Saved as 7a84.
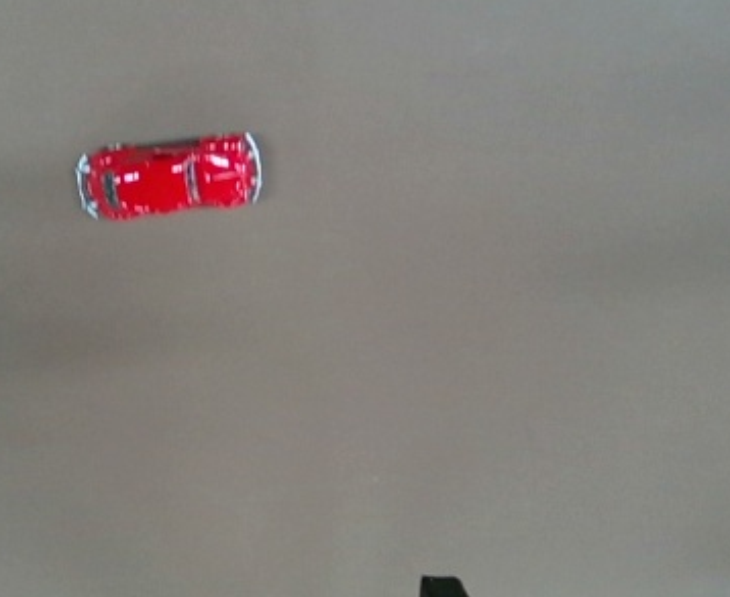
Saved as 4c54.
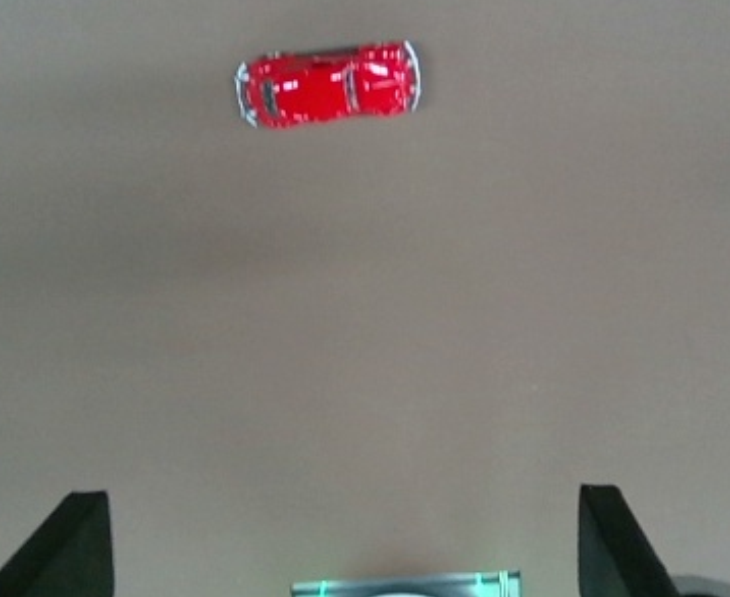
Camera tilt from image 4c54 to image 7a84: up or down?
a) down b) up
b) up

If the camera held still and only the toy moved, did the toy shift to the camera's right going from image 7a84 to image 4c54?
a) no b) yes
b) yes

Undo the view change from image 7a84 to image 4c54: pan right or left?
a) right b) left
a) right

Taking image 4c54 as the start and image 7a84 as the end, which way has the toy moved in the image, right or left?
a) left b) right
a) left

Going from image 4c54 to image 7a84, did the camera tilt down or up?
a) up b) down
a) up

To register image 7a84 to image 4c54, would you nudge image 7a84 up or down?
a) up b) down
a) up

